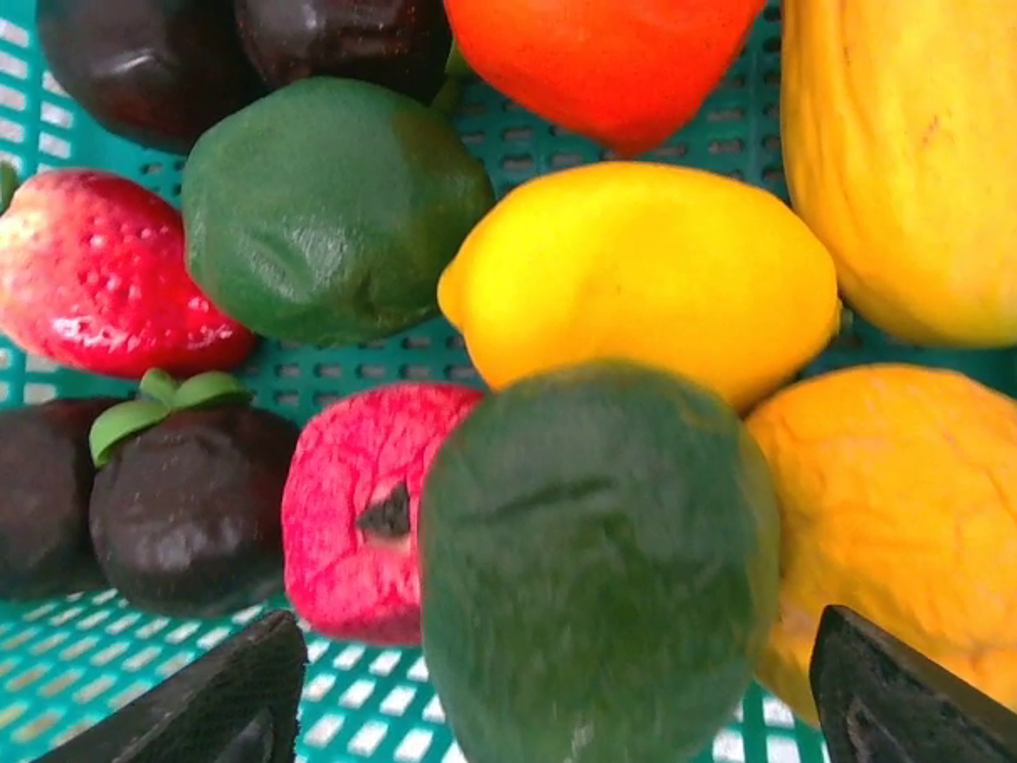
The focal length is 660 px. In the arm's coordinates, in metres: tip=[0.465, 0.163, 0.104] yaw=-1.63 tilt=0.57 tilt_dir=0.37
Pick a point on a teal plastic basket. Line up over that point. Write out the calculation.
Teal plastic basket: at (79, 656)
Going straight down, the gripper lands at: (558, 644)
Gap right in the picture ≈ -0.139 m
Gap up in the picture ≈ -0.026 m
Picture right, in the arm's axes = (cos(yaw), sin(yaw)) = (cos(-1.63), sin(-1.63)) = (-0.059, -0.998)
Picture up, in the arm's axes = (-sin(yaw), cos(yaw)) = (0.998, -0.059)
Move = gap right · picture right + gap up · picture up = -0.139 · (-0.059, -0.998) + (-0.026) · (0.998, -0.059) = (-0.018, 0.140) m
Target = tip + move = (0.465, 0.163) + (-0.018, 0.140) = (0.447, 0.303) m
Length of the move = √((-0.018)² + 0.140²) = 0.141 m
Lined up before the move (within 0.02 m)? 0.141 ≥ 0.02, so no
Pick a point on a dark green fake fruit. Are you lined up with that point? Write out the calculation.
Dark green fake fruit: at (599, 521)
Going straight down, the gripper lands at: (558, 644)
Gap right in the picture ≈ 0.007 m
Gap up in the picture ≈ 0.018 m
Picture right, in the arm's axes = (cos(yaw), sin(yaw)) = (cos(-1.63), sin(-1.63)) = (-0.059, -0.998)
Picture up, in the arm's axes = (-sin(yaw), cos(yaw)) = (0.998, -0.059)
Move = gap right · picture right + gap up · picture up = 0.007 · (-0.059, -0.998) + 0.018 · (0.998, -0.059) = (0.018, -0.008) m
Target = tip + move = (0.465, 0.163) + (0.018, -0.008) = (0.483, 0.155) m
Length of the move = √(0.018² + (-0.008)²) = 0.01970 m
Lined up (within 0.02 m)? 0.01970 < 0.02, so yes
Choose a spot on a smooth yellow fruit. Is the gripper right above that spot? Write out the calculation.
Smooth yellow fruit: at (669, 268)
Going straight down, the gripper lands at: (558, 644)
Gap right in the picture ≈ 0.013 m
Gap up in the picture ≈ 0.063 m
Picture right, in the arm's axes = (cos(yaw), sin(yaw)) = (cos(-1.63), sin(-1.63)) = (-0.059, -0.998)
Picture up, in the arm's axes = (-sin(yaw), cos(yaw)) = (0.998, -0.059)
Move = gap right · picture right + gap up · picture up = 0.013 · (-0.059, -0.998) + 0.063 · (0.998, -0.059) = (0.062, -0.017) m
Target = tip + move = (0.465, 0.163) + (0.062, -0.017) = (0.527, 0.146) m
Length of the move = √(0.062² + (-0.017)²) = 0.064 m
Lined up (within 0.02 m)? 0.064 ≥ 0.02, so no
